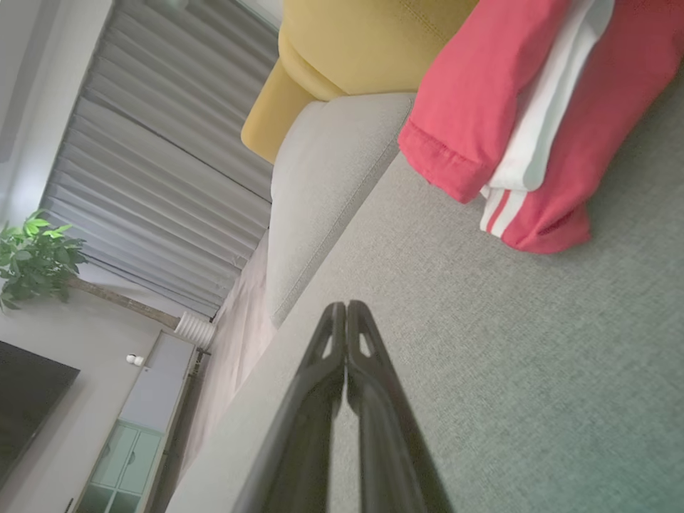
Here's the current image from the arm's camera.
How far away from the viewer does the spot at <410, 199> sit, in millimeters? 320mm.
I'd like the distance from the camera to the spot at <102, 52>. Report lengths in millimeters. About 3251mm.
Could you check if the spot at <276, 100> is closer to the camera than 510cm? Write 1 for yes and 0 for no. 1
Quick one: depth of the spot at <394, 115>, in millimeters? Around 655mm.
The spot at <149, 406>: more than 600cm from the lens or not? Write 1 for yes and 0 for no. 0
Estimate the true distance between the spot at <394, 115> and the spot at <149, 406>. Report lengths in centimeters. That's roughly 268.6cm.
